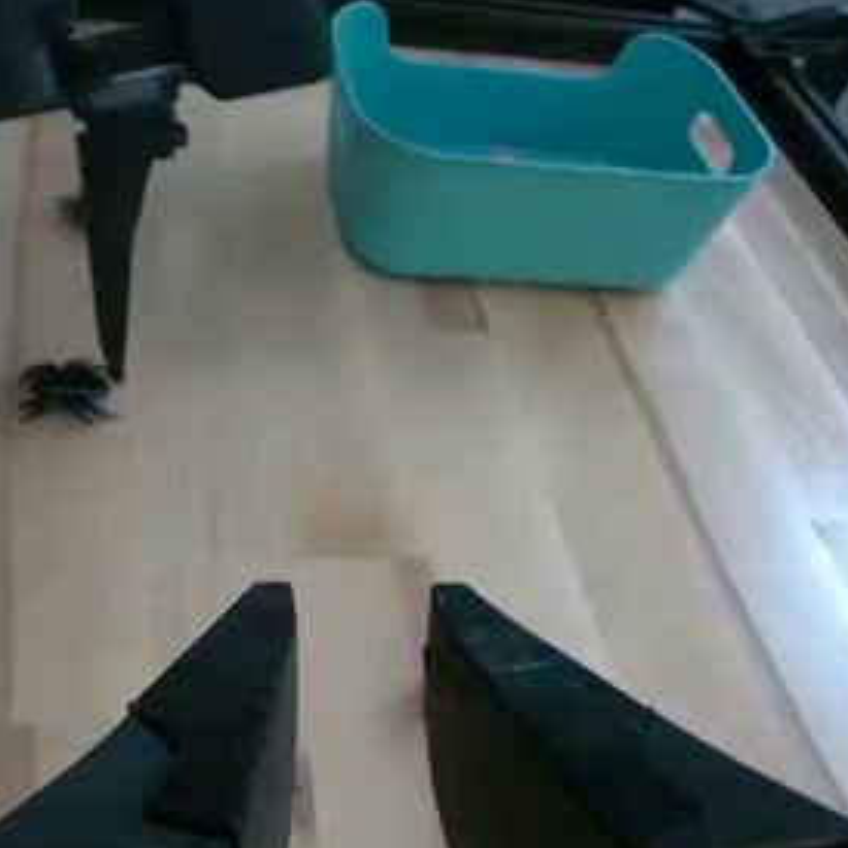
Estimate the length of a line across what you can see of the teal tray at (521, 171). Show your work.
True size: about 14.5 cm
Opposite edges: (333, 134), (758, 179)
Size in pixels = sqrt((758 - 333)^2 + (179 - 134)^2) = 427 px
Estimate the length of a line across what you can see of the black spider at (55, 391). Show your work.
True size: about 2.5 cm
Opposite edges: (26, 391), (109, 391)
Size in pixels = 109 - 26 = 83 px
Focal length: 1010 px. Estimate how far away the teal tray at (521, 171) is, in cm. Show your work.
Distance from the camera = focal length * true size / size in pixels = 1010 * 14.5 / 427 = 34.3 cm
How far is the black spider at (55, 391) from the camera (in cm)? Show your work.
Distance from the camera = focal length * true size / size in pixels = 1010 * 2.5 / 83 = 30.4 cm
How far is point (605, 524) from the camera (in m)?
0.307
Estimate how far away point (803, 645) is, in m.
0.289
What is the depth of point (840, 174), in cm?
44.2
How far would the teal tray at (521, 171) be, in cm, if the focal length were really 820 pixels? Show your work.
Distance from the camera = focal length * true size / size in pixels = 820 * 14.5 / 427 = 27.8 cm
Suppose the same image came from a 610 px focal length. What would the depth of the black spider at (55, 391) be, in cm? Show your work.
Distance from the camera = focal length * true size / size in pixels = 610 * 2.5 / 83 = 18.4 cm
